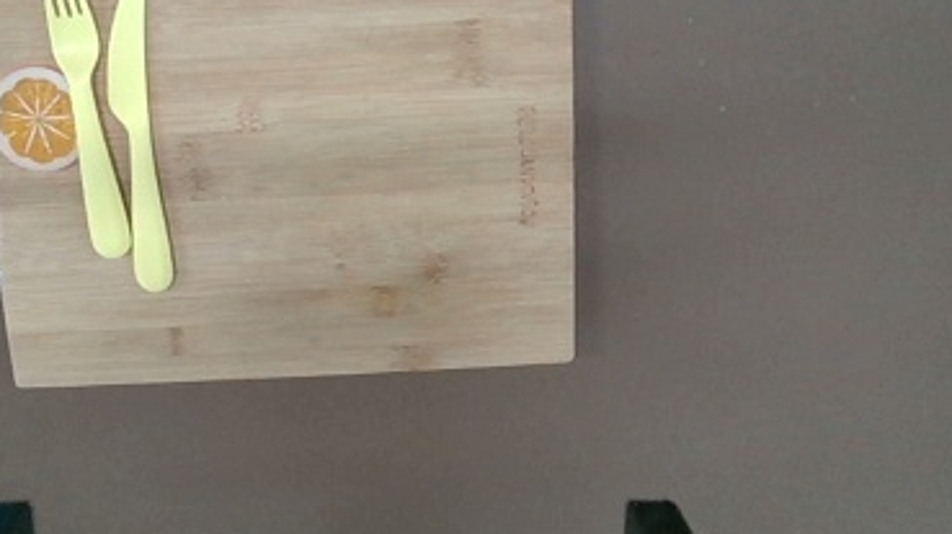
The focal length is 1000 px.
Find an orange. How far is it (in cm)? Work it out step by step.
Position in the image: (29, 114)
Endpoints: (23, 68), (37, 167)
Apparent size = sqrt((37 - 23)^2 + (167 - 68)^2) = 100 px
Actual size ≈ 5.5 cm
Distance = focal length * actual size / apparent size = 1000 * 5.5 / 100 = 55.0 cm
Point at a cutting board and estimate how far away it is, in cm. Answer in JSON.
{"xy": [362, 119], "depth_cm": 55.2}
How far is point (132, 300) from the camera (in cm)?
57.2
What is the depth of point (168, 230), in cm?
56.3
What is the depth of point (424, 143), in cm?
55.5
